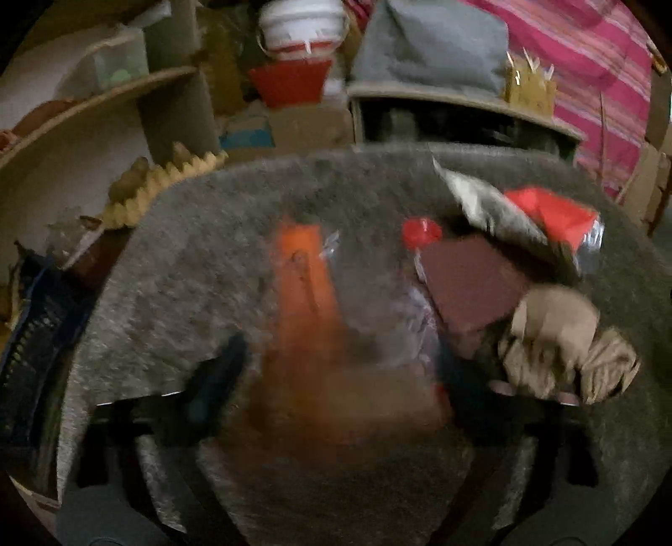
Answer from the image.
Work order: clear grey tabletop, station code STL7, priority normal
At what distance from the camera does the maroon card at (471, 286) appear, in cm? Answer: 13.0 centimeters.
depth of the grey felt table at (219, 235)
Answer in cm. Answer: 21.7 centimeters.
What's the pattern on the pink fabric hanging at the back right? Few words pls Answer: Stripes
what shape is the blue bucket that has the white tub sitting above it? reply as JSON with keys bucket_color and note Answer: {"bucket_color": "red", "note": "The bucket under the white tub is red, not blue; it tapers toward the bottom."}
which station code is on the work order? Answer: STL7
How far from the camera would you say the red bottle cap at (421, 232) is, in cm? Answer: 19.0 centimeters.
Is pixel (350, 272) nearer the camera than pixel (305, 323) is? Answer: Nope.
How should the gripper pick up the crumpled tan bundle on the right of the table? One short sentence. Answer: Close gently around its bunched middle so the soft material doesn't slip out.
